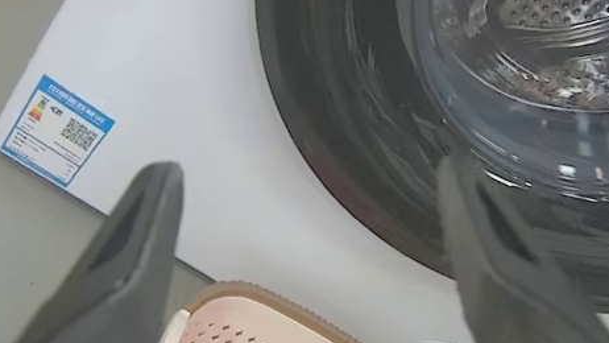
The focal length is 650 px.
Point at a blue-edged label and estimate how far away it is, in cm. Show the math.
Pixel: (62, 127)
Opposite edges: (23, 112), (89, 156)
Size in pixels = √((89 - 23)² + (156 - 112)²) = 79 px
Actual size ≈ 6.7 cm
Depth = focal length × actual size / size in pixels = 650 × 6.7 / 79 = 55.1 cm
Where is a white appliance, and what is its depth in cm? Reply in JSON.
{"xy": [144, 91], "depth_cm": 51.6}
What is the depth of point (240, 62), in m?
0.483
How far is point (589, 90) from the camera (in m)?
0.491
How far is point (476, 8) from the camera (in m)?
0.460
